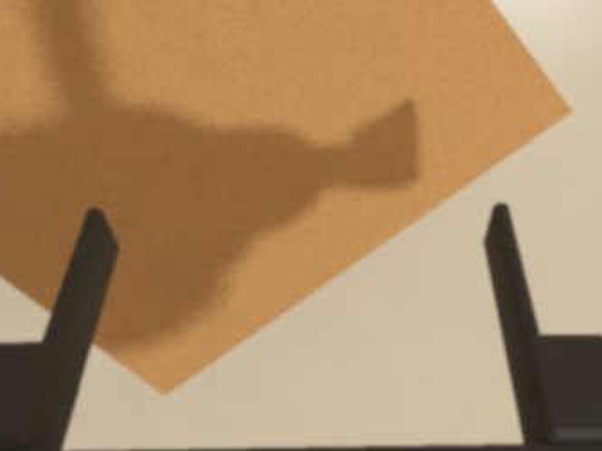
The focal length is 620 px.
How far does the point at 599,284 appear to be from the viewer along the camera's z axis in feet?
0.924

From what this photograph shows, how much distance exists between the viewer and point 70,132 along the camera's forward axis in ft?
0.588

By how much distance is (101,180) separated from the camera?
0.188m

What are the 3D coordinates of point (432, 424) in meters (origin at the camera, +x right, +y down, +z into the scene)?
(0.069, 0.103, 0.334)

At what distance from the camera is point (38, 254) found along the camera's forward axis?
7.98 inches

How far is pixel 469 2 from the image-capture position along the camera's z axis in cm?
15.5

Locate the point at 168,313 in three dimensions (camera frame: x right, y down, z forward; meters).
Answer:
(-0.044, 0.028, 0.215)

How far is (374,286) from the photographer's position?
285mm

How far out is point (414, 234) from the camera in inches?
10.59

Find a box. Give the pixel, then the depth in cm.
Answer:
[196,56], 16.5 cm

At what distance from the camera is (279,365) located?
0.313 m
